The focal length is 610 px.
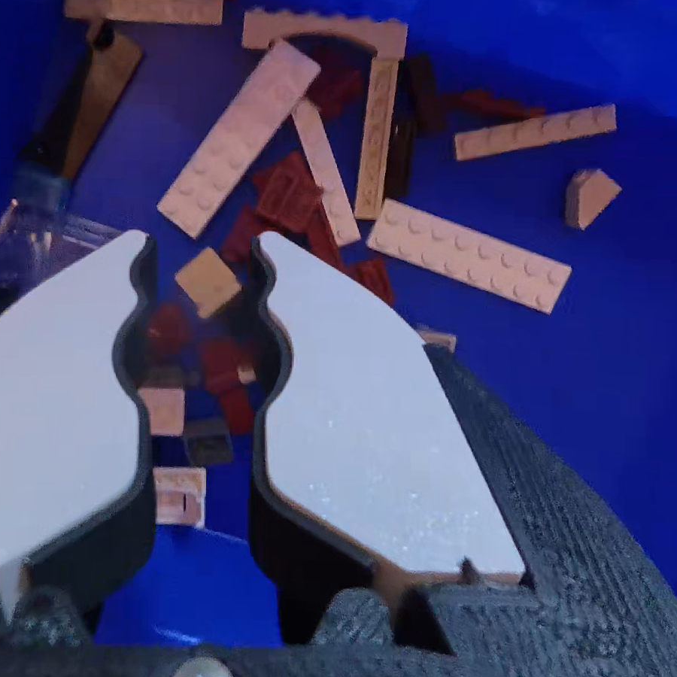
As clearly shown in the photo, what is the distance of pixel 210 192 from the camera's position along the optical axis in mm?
182

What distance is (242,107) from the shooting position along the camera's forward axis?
0.581 feet

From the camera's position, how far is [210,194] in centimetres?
18.2

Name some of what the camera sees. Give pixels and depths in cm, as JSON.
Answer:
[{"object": "long pale plate", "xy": [238, 138], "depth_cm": 17.9}, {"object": "small tan square tile", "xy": [207, 280], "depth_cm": 19.2}]

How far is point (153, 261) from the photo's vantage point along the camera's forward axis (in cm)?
11.6

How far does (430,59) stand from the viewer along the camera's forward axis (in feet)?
0.618

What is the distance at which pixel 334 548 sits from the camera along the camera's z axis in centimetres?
7.0

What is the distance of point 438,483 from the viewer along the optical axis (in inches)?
3.11

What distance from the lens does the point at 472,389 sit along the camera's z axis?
0.094 metres

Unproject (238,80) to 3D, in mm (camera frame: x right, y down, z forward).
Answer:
(-33, -82, 180)

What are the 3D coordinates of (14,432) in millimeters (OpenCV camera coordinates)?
(-42, 12, 72)
